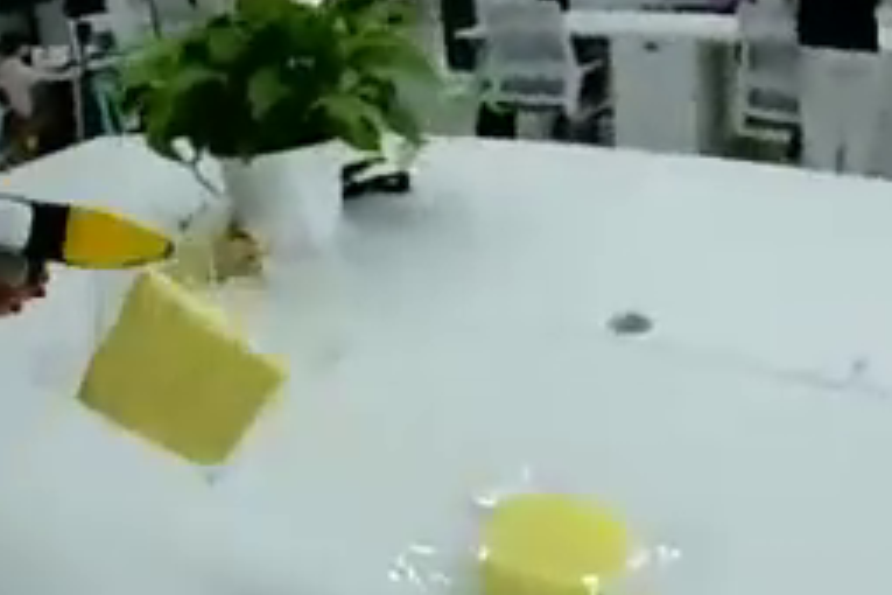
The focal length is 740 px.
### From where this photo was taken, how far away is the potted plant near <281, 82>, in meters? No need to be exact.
Estimated at 0.78 meters.

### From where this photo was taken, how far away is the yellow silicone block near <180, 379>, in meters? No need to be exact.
Estimated at 0.35 meters.

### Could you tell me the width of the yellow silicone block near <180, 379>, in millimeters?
Best guess: 83 millimeters.

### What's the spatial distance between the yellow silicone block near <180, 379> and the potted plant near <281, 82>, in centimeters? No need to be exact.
roughly 51 centimeters

